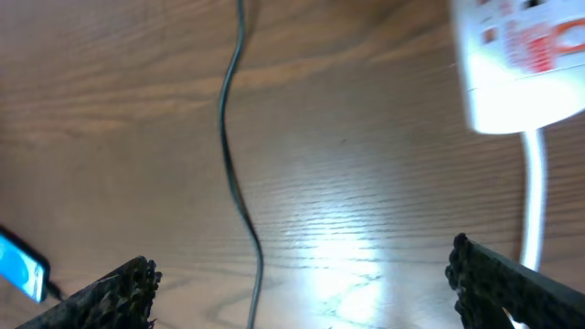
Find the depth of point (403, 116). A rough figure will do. The depth is 9 inches.
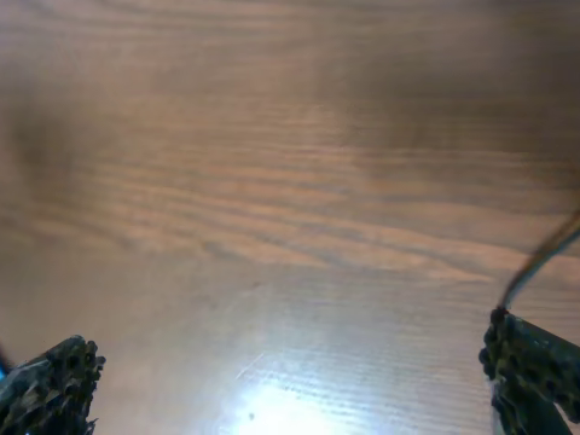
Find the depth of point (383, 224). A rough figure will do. The depth is 11 inches.
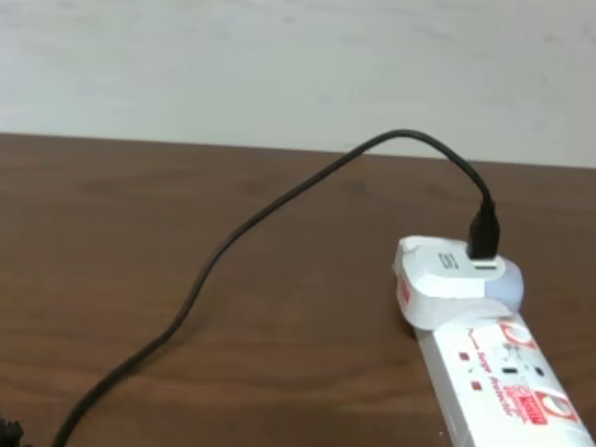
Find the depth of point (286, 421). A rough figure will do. The depth is 12 inches.
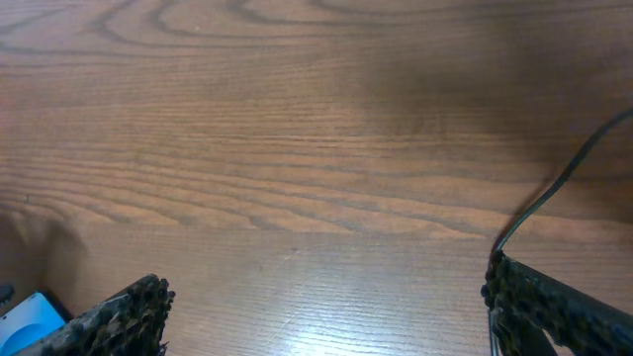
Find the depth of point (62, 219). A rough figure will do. The depth is 15 inches.
